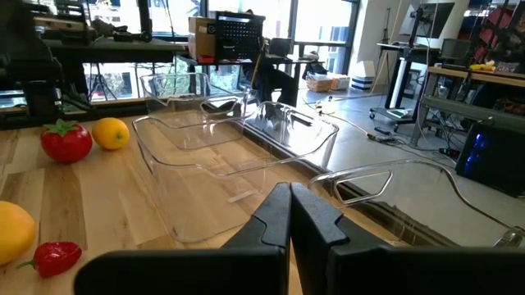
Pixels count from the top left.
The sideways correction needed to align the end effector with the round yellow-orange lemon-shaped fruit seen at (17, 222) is 10 inches left.
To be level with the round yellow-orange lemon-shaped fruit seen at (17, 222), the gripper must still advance 5 inches.
